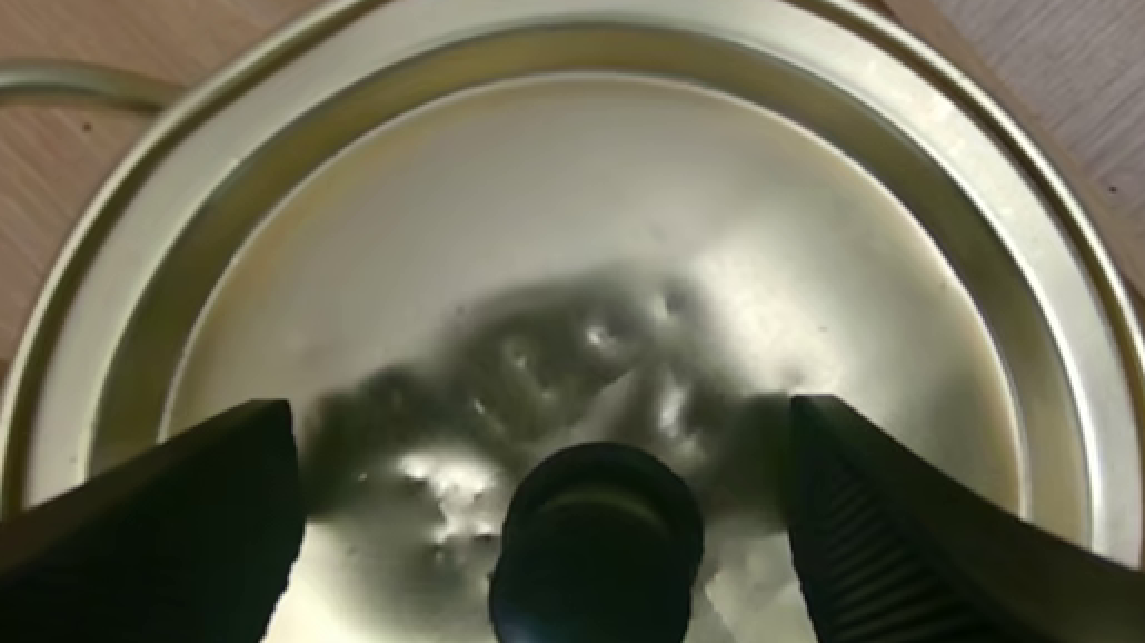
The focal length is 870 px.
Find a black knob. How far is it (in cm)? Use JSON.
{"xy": [599, 570], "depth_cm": 9.8}
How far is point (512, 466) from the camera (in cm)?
12.2
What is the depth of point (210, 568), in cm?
9.3
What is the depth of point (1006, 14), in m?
0.19
